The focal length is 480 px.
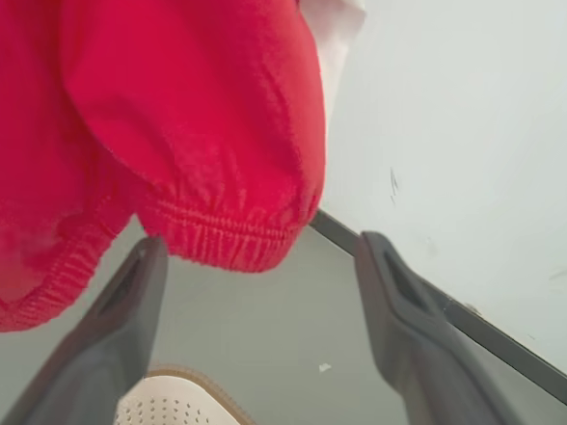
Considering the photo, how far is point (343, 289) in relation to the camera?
0.826 m

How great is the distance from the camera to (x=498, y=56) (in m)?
0.613

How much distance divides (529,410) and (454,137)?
40.5 cm

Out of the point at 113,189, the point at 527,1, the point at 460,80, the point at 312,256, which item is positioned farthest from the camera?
the point at 312,256

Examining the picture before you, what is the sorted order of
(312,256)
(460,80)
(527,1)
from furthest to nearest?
(312,256) > (460,80) > (527,1)

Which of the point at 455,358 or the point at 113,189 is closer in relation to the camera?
the point at 455,358

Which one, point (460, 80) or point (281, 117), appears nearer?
point (281, 117)

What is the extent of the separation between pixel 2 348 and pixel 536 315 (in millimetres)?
741

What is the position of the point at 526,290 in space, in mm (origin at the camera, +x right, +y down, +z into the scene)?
(337, 109, 691)

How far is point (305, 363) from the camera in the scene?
0.692 meters

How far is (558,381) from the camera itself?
2.308ft

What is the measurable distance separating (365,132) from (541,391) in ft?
1.540

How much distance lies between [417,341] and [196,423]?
473 millimetres

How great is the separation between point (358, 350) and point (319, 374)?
81mm

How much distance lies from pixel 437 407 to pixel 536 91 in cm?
61.9

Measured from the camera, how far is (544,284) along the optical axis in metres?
0.672

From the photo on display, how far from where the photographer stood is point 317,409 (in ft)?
2.103

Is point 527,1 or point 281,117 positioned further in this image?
point 527,1

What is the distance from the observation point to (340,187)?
850 millimetres

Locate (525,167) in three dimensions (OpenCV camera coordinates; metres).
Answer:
(0.305, -0.057, 0.637)

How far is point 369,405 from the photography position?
2.167ft

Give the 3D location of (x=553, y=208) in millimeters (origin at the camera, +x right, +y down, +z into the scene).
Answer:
(337, -5, 629)

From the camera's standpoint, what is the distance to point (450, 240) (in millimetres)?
744
